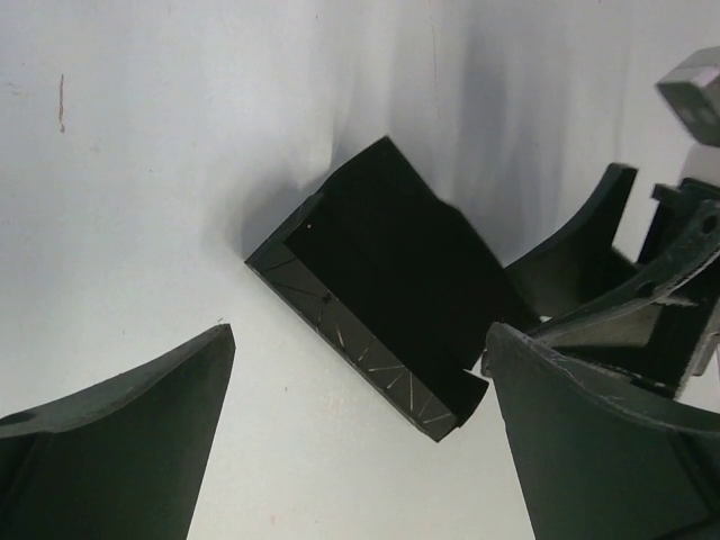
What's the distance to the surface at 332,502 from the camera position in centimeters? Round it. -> Looks like 27cm.
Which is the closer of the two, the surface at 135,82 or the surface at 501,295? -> The surface at 135,82 is nearer.
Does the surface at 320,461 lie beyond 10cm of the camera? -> yep
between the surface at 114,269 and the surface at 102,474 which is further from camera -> The more distant is the surface at 114,269.
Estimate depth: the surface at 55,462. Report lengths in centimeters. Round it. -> Its depth is about 6cm.
